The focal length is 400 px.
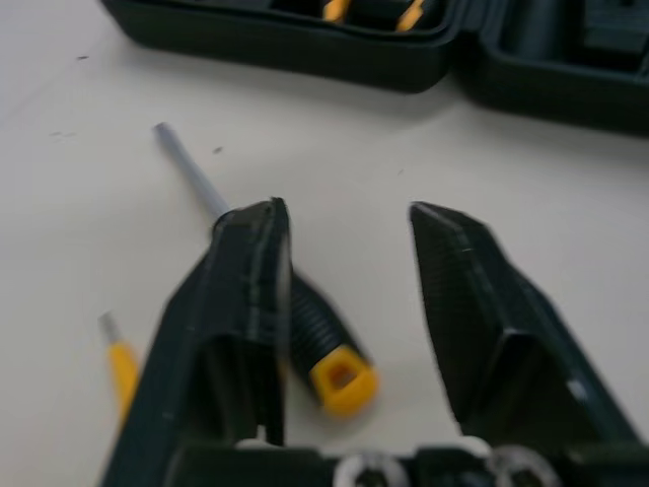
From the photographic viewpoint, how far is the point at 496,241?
7.3 cm

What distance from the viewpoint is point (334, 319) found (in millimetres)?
144

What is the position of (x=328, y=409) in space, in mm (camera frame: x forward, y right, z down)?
(132, 1, 55)

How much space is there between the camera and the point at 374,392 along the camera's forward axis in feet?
0.44

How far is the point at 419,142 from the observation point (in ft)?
0.61

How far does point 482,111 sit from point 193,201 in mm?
146

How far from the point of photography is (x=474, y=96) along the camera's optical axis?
19.5 cm

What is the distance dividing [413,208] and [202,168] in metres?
0.13

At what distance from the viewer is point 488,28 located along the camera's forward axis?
0.579ft

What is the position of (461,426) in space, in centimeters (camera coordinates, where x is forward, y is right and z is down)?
(7.1, 2.5, 3.3)

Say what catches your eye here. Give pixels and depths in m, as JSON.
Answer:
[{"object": "black-and-yellow screwdriver", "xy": [331, 360], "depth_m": 0.135}, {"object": "slim yellow screwdriver", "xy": [120, 360], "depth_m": 0.161}]

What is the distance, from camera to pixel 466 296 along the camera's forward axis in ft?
0.21

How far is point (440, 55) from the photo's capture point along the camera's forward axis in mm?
179

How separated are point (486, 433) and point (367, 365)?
0.07m

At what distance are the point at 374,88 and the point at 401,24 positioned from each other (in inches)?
1.28
